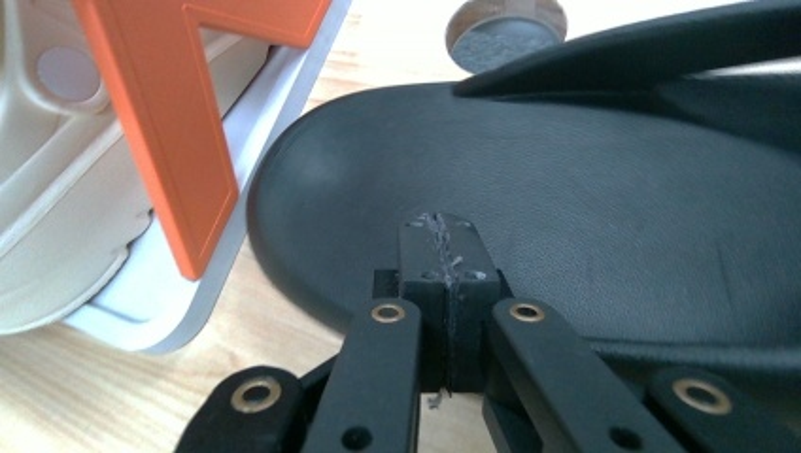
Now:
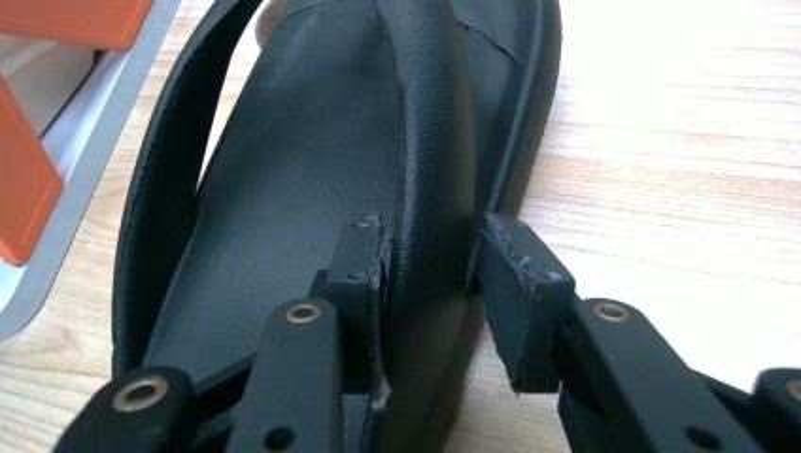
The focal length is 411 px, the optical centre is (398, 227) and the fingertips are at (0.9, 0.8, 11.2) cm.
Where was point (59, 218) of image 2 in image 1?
[231, 229]
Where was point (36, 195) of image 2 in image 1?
[217, 204]
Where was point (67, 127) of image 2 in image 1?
[242, 121]
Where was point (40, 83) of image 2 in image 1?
[222, 77]
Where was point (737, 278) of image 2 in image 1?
out of view
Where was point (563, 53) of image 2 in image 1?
out of view
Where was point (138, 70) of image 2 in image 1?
[312, 69]
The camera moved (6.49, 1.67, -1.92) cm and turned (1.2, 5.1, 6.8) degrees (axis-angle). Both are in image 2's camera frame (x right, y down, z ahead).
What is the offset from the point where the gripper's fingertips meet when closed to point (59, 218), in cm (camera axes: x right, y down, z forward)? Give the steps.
Same point in image 1: (231, 229)
Lens distortion: small
Corrected for the turn = (231, 229) rotated by (-1.2, -5.1, -6.8) degrees = (189, 261)
Parallax in x = 189 − 59 = 130 px
Pixels from centre = 189 − 398 = -209 px
Depth = (focal length × move right − pixels from centre × move ahead) ÷ parallax = (411 × 6.49 − (-209) × (-1.92)) ÷ 130 = (2667.39 − 401.28) ÷ 130 = 2266.11 ÷ 130 = 17.4 cm
Right of the camera ≈ -14.5 cm
Down from the camera ≈ -0.4 cm
Offset = (right, down, depth) − fingertips = (-14.5, -0.4, 17.4) − (0.9, 0.8, 11.2) = (-15.4, -1.2, 6.2) cm
If I closed now, would that point be between the fingertips? no
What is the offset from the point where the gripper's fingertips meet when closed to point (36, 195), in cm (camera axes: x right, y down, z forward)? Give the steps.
Same point in image 1: (217, 204)
Lens distortion: small
Corrected for the turn = (217, 204) rotated by (-1.2, -5.1, -6.8) degrees = (171, 237)
Parallax in x = 171 − 36 = 135 px
Pixels from centre = 171 − 398 = -227 px
Depth = (focal length × move right − pixels from centre × move ahead) ÷ parallax = (411 × 6.49 − (-227) × (-1.92)) ÷ 135 = (2667.39 − 435.84) ÷ 135 = 2231.55 ÷ 135 = 16.5 cm
Right of the camera ≈ -14.7 cm
Down from the camera ≈ -1.3 cm
Offset = (right, down, depth) − fingertips = (-14.7, -1.3, 16.5) − (0.9, 0.8, 11.2) = (-15.6, -2.1, 5.3) cm
If I closed now, would that point be between the fingertips? no
